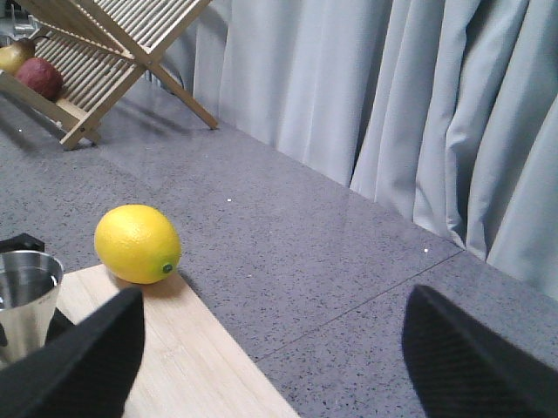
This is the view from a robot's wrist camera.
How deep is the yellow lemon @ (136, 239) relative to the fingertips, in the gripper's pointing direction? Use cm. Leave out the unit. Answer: 22.3
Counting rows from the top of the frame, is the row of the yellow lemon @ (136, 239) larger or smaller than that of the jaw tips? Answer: smaller
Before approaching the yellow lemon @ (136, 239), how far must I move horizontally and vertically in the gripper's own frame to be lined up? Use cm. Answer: left 11.8, down 8.4
